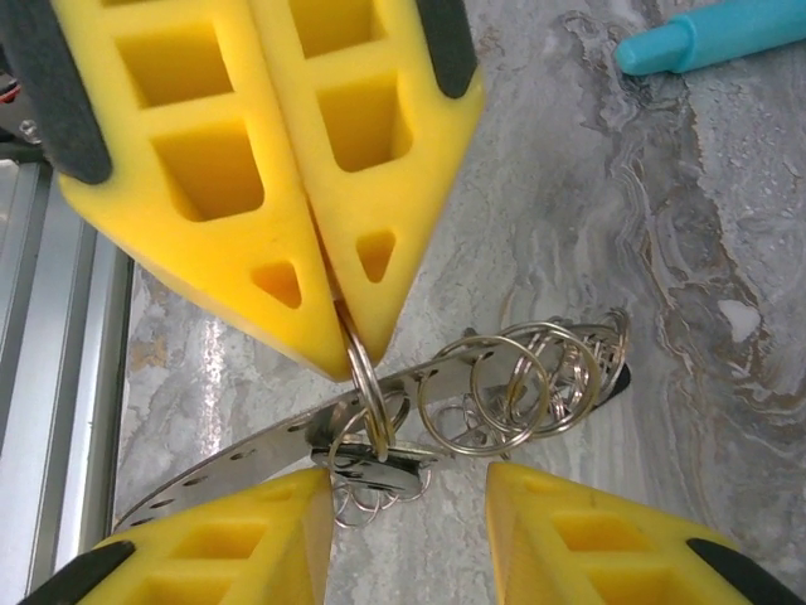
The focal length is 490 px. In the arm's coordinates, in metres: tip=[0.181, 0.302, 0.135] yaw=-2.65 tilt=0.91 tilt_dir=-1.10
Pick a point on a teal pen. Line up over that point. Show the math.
Teal pen: at (726, 30)
Going straight down, the gripper lands at: (405, 520)
Error right in the image ≈ 0.186 m
Error up in the image ≈ 0.250 m
Image right, in the arm's axes = (cos(yaw), sin(yaw)) = (cos(-2.65), sin(-2.65)) = (-0.882, -0.472)
Image up, in the arm's axes = (-sin(yaw), cos(yaw)) = (0.472, -0.882)
Move = error right × image right + error up × image up = 0.186 × (-0.882, -0.472) + 0.250 × (0.472, -0.882) = (-0.046, -0.308) m
Goal = tip + move = (0.181, 0.302) + (-0.046, -0.308) = (0.135, -0.006) m
Length of the move = √((-0.046)² + (-0.308)²) = 0.311 m
Lined up before the move (within 0.02 m)? 0.311 ≥ 0.02, so no
